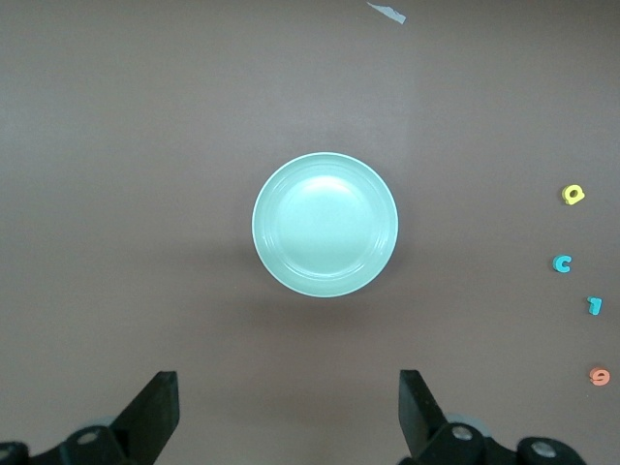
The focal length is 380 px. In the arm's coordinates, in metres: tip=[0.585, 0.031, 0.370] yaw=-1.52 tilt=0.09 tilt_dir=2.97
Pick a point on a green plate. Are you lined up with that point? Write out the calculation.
Green plate: pixel (325, 225)
Going straight down, the gripper lands at: (311, 235)
Error right in the picture ≈ 0.022 m
Error up in the picture ≈ 0.014 m
Picture right, in the arm's axes = (cos(yaw), sin(yaw)) = (cos(-1.52), sin(-1.52)) = (0.051, -0.999)
Picture up, in the arm's axes = (-sin(yaw), cos(yaw)) = (0.999, 0.051)
Move = error right * picture right + error up * picture up = 0.022 * (0.051, -0.999) + 0.014 * (0.999, 0.051) = (0.015, -0.021) m
New position = tip + move = (0.585, 0.031) + (0.015, -0.021) = (0.600, 0.010) m
Distance to move = sqrt(0.015^2 + (-0.021)^2) = 0.026 m
Lined up (within 0.02 m)? 0.026 >= 0.02, so no
